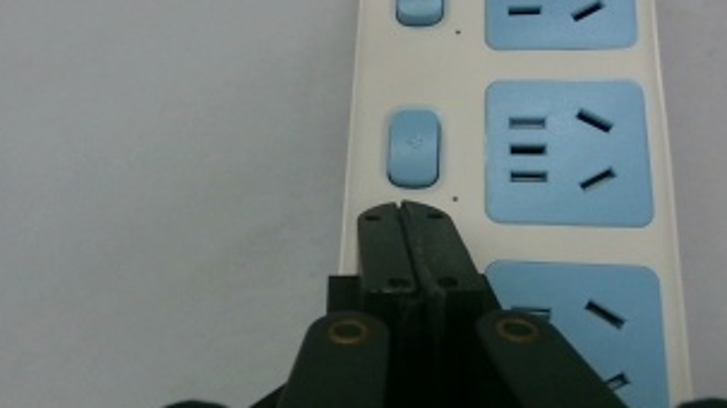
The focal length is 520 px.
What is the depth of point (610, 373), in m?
0.101
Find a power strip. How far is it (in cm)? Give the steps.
Location: (512, 133)
Edges: (349, 172), (670, 172)
Span in the image = 670 - 349 = 321 px
Physical span ≈ 6.9 cm
Distance from the camera = focal length × physical span / span in the image = 520 × 6.9 / 321 = 11.2 cm
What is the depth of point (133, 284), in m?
0.151
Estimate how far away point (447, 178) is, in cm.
11.5
